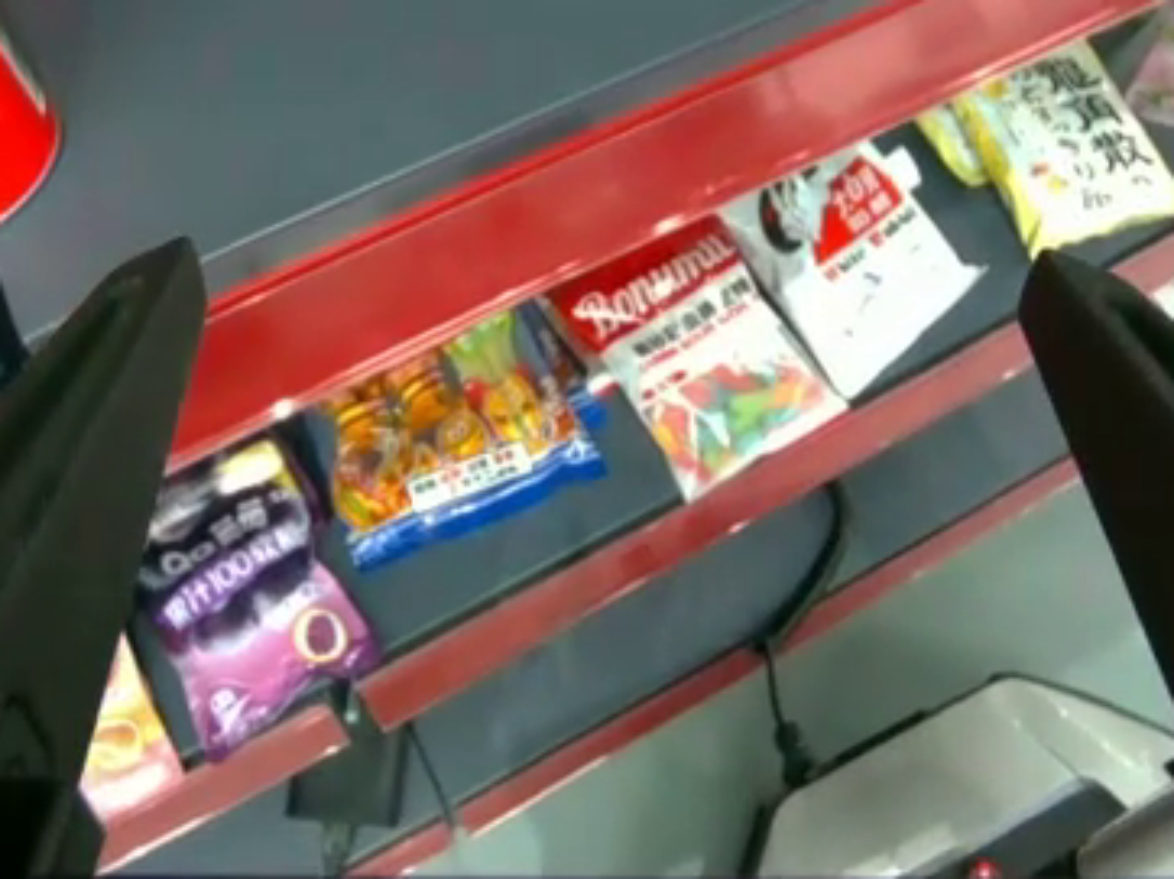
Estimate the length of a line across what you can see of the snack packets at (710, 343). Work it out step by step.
True size: about 11.2 cm
Edge pixels: (629, 400), (768, 303)
Size in pixels = sqrt((768 - 629)^2 + (400 - 303)^2) = 169 px
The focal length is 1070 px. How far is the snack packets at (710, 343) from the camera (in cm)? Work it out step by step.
Distance = focal length * true size / size in pixels = 1070 * 11.2 / 169 = 70.9 cm
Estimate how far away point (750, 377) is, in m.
0.68
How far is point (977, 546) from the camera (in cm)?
116.7
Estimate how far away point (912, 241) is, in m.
0.72
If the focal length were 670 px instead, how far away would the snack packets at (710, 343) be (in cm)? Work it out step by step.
Distance = focal length * true size / size in pixels = 670 * 11.2 / 169 = 44.4 cm
